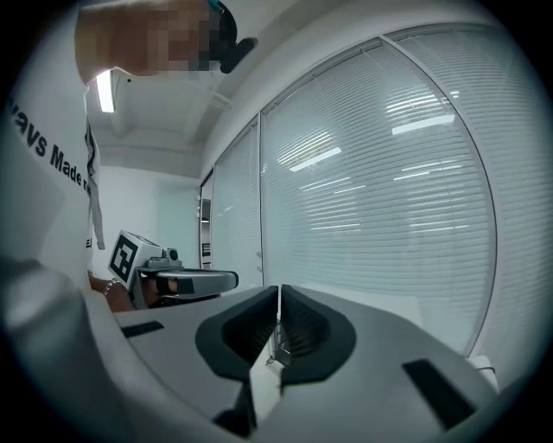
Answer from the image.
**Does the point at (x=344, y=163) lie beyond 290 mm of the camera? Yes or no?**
Yes.

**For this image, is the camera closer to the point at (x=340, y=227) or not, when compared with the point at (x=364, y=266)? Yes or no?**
No.

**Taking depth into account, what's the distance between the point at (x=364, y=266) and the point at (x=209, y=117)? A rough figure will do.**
2938 mm or so.

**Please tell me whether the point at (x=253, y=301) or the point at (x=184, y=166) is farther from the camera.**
The more distant is the point at (x=184, y=166).

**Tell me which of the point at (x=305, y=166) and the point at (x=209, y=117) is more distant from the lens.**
The more distant is the point at (x=209, y=117).

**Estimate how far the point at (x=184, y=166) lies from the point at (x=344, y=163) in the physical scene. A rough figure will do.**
They're about 2899 mm apart.

